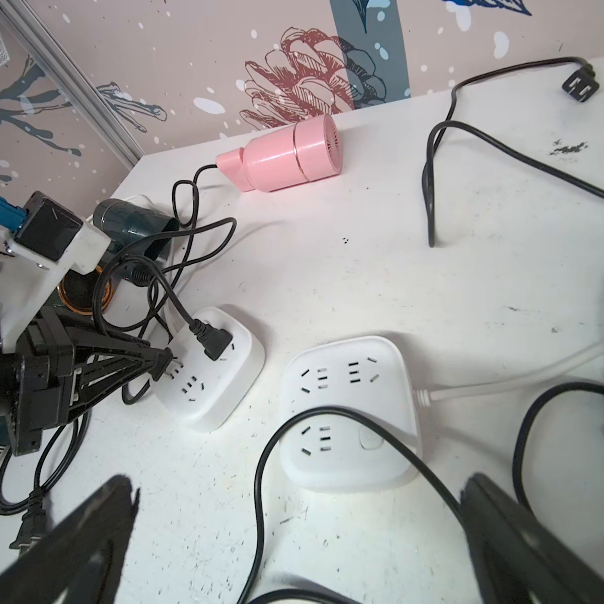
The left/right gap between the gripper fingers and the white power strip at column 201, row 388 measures three inches to the left.
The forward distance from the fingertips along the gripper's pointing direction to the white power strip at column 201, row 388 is seven inches.
